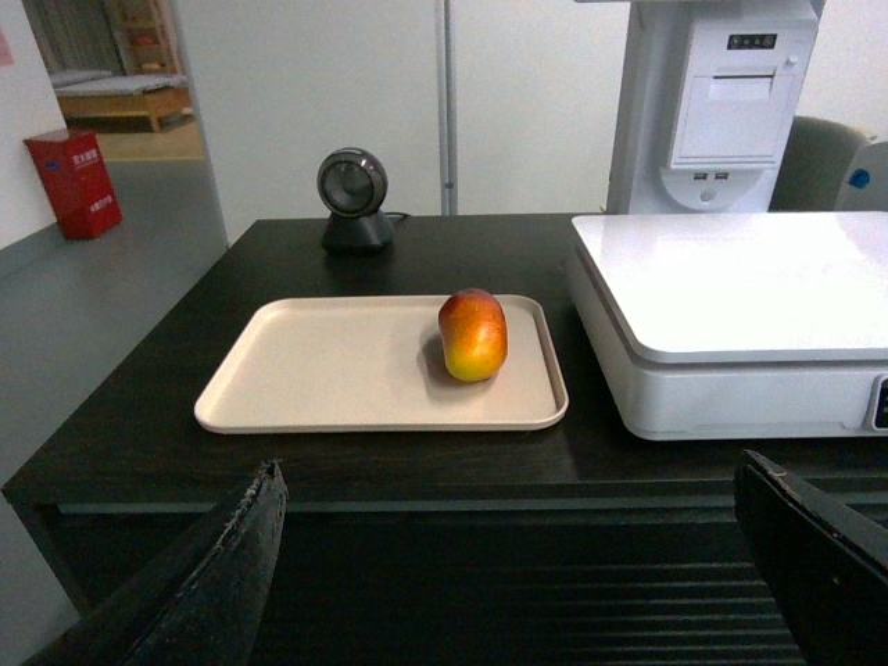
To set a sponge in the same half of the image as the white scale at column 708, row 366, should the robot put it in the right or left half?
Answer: right
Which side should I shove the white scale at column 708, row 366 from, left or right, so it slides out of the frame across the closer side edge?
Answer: left
